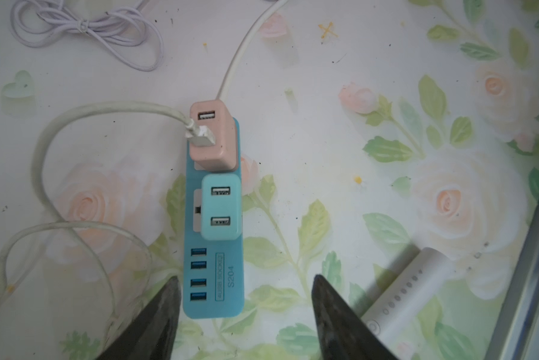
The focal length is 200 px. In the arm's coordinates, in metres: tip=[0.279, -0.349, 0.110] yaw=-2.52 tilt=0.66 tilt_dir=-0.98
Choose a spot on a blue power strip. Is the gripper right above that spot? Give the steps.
Blue power strip: pixel (235, 258)
Where the gripper would land: (247, 251)
Offset right in the picture ≈ -0.010 m
Offset up in the picture ≈ 0.000 m
Picture right, in the arm's axes = (cos(yaw), sin(yaw)) = (cos(-2.52), sin(-2.52)) = (-0.813, -0.582)
Picture up, in the arm's axes = (-sin(yaw), cos(yaw)) = (0.582, -0.813)
Move = offset right · picture right + offset up · picture up = -0.010 · (-0.813, -0.582) + 0.000 · (0.582, -0.813) = (0.008, 0.006) m
New position = tip + move = (0.279, -0.349) + (0.008, 0.006) = (0.287, -0.343) m
Distance to move = √(0.008² + 0.006²) = 0.010 m
Lined up (within 0.02 m)? 0.010 < 0.02, so yes
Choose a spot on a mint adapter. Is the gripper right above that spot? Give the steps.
Mint adapter: pixel (220, 207)
Where the gripper would land: (247, 251)
Offset right in the picture ≈ -0.018 m
Offset up in the picture ≈ 0.037 m
Picture right, in the arm's axes = (cos(yaw), sin(yaw)) = (cos(-2.52), sin(-2.52)) = (-0.813, -0.582)
Picture up, in the arm's axes = (-sin(yaw), cos(yaw)) = (0.582, -0.813)
Move = offset right · picture right + offset up · picture up = -0.018 · (-0.813, -0.582) + 0.037 · (0.582, -0.813) = (0.036, -0.020) m
New position = tip + move = (0.279, -0.349) + (0.036, -0.020) = (0.315, -0.369) m
Distance to move = √(0.036² + (-0.020)²) = 0.041 m
Lined up (within 0.02 m)? 0.041 ≥ 0.02, so no
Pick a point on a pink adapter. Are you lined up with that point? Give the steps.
Pink adapter: pixel (220, 153)
Where the gripper would land: (247, 251)
Offset right in the picture ≈ -0.018 m
Offset up in the picture ≈ 0.069 m
Picture right, in the arm's axes = (cos(yaw), sin(yaw)) = (cos(-2.52), sin(-2.52)) = (-0.813, -0.582)
Picture up, in the arm's axes = (-sin(yaw), cos(yaw)) = (0.582, -0.813)
Move = offset right · picture right + offset up · picture up = -0.018 · (-0.813, -0.582) + 0.069 · (0.582, -0.813) = (0.055, -0.046) m
New position = tip + move = (0.279, -0.349) + (0.055, -0.046) = (0.334, -0.395) m
Distance to move = √(0.055² + (-0.046)²) = 0.072 m
Lined up (within 0.02 m)? 0.072 ≥ 0.02, so no
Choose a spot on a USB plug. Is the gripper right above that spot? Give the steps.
USB plug: pixel (198, 140)
Where the gripper would land: (247, 251)
Offset right in the picture ≈ -0.030 m
Offset up in the picture ≈ 0.075 m
Picture right, in the arm's axes = (cos(yaw), sin(yaw)) = (cos(-2.52), sin(-2.52)) = (-0.813, -0.582)
Picture up, in the arm's axes = (-sin(yaw), cos(yaw)) = (0.582, -0.813)
Move = offset right · picture right + offset up · picture up = -0.030 · (-0.813, -0.582) + 0.075 · (0.582, -0.813) = (0.068, -0.044) m
New position = tip + move = (0.279, -0.349) + (0.068, -0.044) = (0.347, -0.393) m
Distance to move = √(0.068² + (-0.044)²) = 0.081 m
Lined up (within 0.02 m)? 0.081 ≥ 0.02, so no
